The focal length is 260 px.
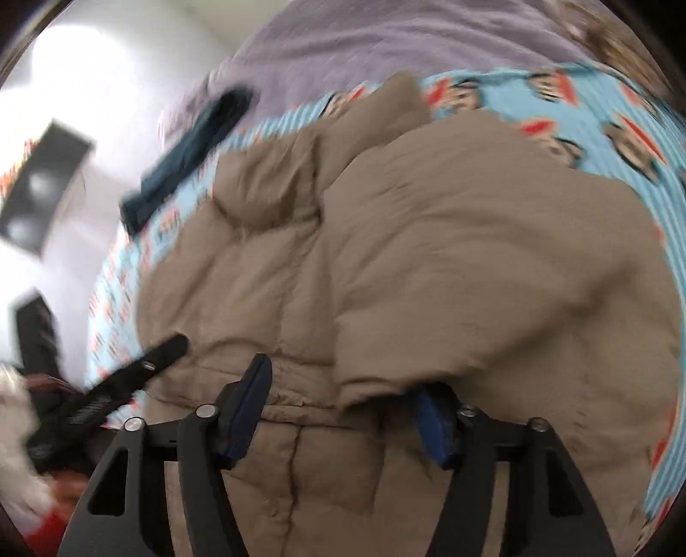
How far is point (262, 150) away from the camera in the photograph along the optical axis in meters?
0.218

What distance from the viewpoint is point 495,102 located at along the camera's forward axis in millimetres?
179

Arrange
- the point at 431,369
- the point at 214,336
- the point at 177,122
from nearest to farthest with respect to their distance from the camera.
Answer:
the point at 431,369
the point at 214,336
the point at 177,122

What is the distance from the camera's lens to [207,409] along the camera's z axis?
0.242 ft

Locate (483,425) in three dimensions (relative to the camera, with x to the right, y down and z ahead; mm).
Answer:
(46, 42, 65)

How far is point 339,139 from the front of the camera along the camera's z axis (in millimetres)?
169

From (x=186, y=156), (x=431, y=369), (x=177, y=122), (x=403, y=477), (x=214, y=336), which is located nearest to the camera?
(x=431, y=369)

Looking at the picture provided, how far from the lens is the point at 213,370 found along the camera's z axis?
187 millimetres

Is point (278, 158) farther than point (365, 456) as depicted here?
Yes

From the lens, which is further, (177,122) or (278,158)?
(177,122)

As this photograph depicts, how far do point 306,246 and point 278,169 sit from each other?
0.235ft

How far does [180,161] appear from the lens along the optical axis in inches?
17.21

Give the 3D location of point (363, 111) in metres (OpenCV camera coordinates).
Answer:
(0.020, -0.132, 0.159)

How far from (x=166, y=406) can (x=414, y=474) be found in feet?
0.838

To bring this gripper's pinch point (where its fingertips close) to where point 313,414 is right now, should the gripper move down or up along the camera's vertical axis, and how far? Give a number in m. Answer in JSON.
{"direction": "down", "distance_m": 0.042}

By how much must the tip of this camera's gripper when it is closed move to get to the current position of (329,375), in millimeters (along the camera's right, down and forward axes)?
(-5, 17, 33)

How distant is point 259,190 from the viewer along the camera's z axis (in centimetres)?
20.1

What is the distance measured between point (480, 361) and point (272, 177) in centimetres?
19.5

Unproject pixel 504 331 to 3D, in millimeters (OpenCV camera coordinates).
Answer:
(60, 14, 79)

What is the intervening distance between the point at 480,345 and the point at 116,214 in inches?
69.94

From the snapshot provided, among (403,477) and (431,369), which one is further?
(403,477)

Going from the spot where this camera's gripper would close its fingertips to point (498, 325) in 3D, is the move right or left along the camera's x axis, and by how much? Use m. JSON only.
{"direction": "right", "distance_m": 0.057}

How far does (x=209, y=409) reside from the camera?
7.4cm

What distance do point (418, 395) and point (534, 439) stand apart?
4.7cm

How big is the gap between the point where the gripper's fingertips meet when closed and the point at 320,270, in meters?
0.071

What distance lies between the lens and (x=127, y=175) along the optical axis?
115.4cm

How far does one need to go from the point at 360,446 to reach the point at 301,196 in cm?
17.6
